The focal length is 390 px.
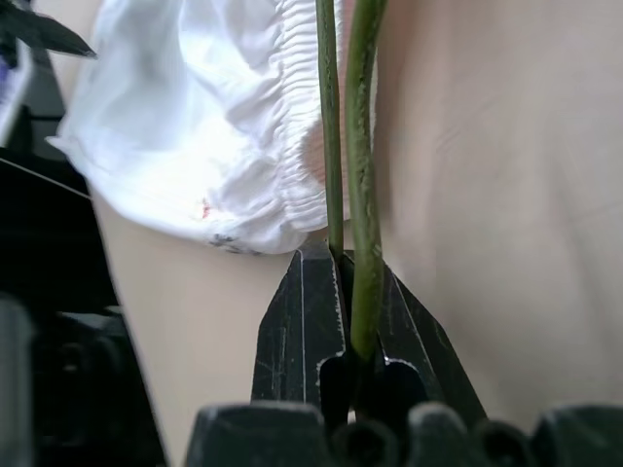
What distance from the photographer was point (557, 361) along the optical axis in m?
0.096

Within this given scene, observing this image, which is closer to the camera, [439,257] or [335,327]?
[335,327]

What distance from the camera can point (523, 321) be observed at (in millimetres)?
102

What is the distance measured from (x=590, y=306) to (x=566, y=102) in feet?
0.176

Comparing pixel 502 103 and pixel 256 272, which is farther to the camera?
pixel 256 272

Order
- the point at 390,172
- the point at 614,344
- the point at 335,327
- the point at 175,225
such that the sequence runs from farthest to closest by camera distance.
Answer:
1. the point at 175,225
2. the point at 390,172
3. the point at 614,344
4. the point at 335,327

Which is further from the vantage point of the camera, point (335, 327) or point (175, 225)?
point (175, 225)

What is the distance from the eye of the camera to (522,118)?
0.106 metres

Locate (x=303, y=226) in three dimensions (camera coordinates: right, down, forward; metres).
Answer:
(-0.001, -0.002, 0.122)

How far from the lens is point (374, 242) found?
62mm

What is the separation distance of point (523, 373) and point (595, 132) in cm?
6.5

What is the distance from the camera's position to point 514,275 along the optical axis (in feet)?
0.341

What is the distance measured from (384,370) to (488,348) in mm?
61

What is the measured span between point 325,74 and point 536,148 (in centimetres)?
6.3

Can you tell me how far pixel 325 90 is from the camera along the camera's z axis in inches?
3.30

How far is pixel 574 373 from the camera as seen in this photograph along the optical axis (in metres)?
0.094

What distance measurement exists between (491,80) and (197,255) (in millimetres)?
152

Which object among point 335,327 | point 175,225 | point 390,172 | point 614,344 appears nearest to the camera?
point 335,327

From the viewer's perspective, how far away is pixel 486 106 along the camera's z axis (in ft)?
0.367

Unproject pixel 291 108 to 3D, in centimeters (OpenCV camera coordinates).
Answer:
(-0.5, -4.0, 12.2)

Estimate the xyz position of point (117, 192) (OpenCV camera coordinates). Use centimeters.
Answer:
(-12.0, -2.6, 24.2)

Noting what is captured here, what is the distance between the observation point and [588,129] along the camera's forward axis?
97 millimetres

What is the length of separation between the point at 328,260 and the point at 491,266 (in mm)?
58
